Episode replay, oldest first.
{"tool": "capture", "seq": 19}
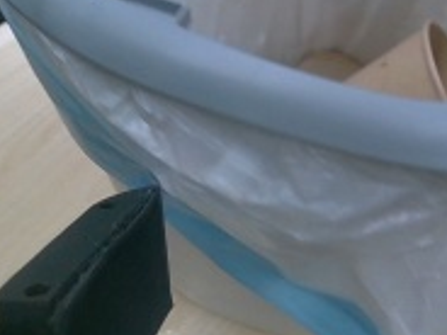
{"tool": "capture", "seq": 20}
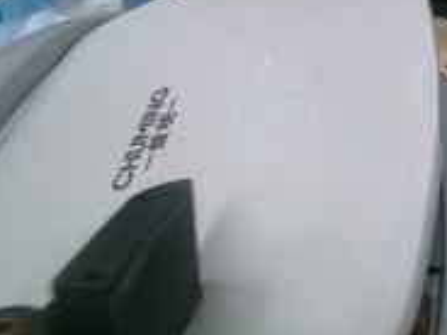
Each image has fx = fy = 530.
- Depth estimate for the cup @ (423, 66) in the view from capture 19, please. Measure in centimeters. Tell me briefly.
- 22.6 cm.
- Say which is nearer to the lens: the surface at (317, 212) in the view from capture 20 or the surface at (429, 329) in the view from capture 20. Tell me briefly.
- Looks like the surface at (317, 212) in the view from capture 20.
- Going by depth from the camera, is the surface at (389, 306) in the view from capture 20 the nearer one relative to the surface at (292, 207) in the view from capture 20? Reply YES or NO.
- YES
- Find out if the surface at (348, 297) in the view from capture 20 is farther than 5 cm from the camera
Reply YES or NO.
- YES
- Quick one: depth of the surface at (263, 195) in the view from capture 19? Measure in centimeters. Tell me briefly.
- Somewhere near 13.2 cm.
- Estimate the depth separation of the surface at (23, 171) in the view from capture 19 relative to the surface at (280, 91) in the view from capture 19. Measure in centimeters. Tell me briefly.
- Around 28.1 cm, I think.
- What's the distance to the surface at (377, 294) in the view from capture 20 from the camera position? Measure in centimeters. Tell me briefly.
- The camera is 8.8 cm from the surface at (377, 294) in the view from capture 20.
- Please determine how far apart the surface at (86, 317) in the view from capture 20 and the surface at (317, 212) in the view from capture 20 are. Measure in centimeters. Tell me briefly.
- ~5.1 cm
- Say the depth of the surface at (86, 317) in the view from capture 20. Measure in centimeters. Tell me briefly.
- That's 6.9 cm.
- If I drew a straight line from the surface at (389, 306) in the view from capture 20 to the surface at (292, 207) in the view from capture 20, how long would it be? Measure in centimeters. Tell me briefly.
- I'd say 3.0 cm.
